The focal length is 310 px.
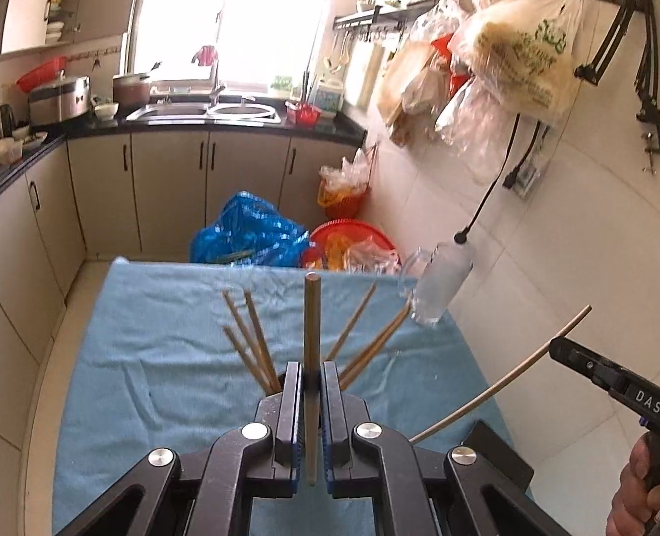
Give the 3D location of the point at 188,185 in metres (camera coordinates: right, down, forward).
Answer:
(-0.661, -0.405, 1.303)

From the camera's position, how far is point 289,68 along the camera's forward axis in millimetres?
1575

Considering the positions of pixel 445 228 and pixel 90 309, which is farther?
pixel 90 309

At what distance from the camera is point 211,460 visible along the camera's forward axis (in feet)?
0.20

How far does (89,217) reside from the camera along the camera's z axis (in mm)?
1219

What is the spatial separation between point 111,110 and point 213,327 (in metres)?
1.40

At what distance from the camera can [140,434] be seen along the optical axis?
28.7cm

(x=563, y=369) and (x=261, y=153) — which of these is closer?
(x=563, y=369)

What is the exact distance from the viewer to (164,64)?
1234 millimetres

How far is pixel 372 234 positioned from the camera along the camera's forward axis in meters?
1.04

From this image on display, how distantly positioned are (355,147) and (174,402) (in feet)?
4.42

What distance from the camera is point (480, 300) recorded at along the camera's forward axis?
2.333 ft

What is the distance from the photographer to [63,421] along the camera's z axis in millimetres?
248

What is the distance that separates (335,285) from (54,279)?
133.1 cm

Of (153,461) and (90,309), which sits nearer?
(153,461)

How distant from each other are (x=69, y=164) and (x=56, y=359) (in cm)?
92.1

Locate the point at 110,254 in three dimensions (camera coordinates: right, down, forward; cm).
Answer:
(-123.6, -10.4, 140.3)

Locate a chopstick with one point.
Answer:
(313,338)
